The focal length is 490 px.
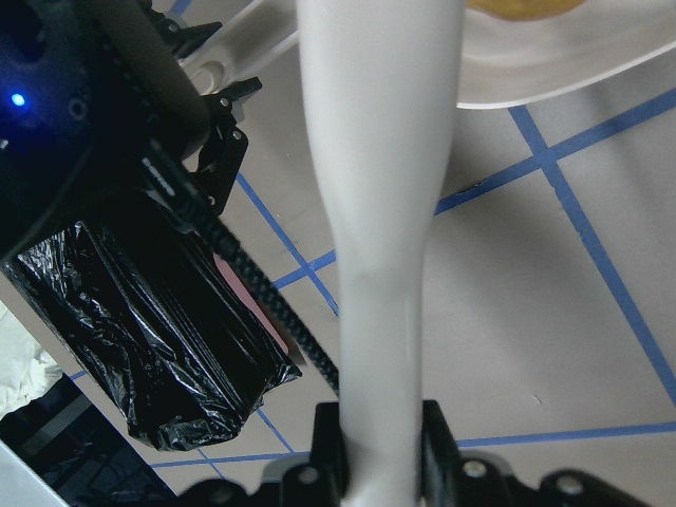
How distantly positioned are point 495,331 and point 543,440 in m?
0.13

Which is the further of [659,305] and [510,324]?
[510,324]

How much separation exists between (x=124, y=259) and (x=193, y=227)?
344 millimetres

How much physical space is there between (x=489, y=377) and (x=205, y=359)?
0.871 feet

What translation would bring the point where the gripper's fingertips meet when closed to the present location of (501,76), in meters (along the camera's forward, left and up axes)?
(0.124, -0.081, 0.161)

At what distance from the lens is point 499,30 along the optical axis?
278 mm

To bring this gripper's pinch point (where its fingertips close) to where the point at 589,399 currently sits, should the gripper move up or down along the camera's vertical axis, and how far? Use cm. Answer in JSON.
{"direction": "down", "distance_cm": 6.2}

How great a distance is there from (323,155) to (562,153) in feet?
0.76

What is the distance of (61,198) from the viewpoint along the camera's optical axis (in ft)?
0.40

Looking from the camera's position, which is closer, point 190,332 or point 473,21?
point 473,21

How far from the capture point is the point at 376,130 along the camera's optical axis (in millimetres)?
118

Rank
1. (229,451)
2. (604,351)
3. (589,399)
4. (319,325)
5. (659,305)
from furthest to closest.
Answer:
(229,451)
(319,325)
(589,399)
(604,351)
(659,305)

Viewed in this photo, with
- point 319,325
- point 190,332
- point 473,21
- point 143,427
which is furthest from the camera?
point 143,427

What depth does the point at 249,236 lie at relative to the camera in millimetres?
482

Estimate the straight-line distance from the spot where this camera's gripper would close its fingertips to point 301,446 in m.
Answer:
0.54

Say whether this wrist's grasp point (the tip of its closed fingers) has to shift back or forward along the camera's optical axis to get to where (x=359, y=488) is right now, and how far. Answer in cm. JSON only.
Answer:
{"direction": "back", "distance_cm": 2.6}

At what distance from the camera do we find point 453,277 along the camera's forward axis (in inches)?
15.52

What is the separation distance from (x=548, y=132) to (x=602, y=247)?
0.09m

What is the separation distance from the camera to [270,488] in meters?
0.11

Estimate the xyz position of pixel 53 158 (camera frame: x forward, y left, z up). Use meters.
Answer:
(0.117, 0.070, 0.022)

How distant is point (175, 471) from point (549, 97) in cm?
93.0

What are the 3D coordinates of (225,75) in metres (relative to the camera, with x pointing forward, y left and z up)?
(0.275, 0.067, 0.098)

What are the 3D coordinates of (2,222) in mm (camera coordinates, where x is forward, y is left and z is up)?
(123, 87, 7)

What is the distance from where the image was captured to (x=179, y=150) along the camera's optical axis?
0.427ft

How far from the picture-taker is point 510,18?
0.27m

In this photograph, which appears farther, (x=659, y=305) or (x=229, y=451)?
(x=229, y=451)

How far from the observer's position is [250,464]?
754 millimetres
